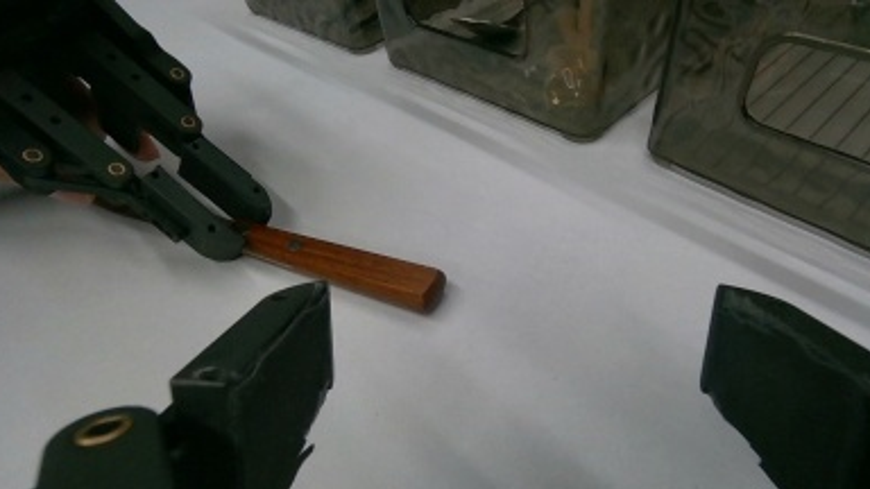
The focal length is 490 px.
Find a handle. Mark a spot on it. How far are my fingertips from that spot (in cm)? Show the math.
Where the fingertips would meet: at (507, 309), depth: about 11.2 cm
Handle: at (406, 284), depth: about 17.0 cm
Ahead = object depth - fingertip depth = 17.0 - 11.2 = 5.8 cm
Right of the fingertips: about -3.0 cm
Down from the fingertips: about -0.4 cm
Straight-line distance = sqrt(ahead^2 + right^2 + down^2) = sqrt(5.8^2 + (-3.0)^2 + (-0.4)^2) = 6.5 cm
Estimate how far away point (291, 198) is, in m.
0.226
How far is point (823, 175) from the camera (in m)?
0.161
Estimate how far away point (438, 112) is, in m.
0.257
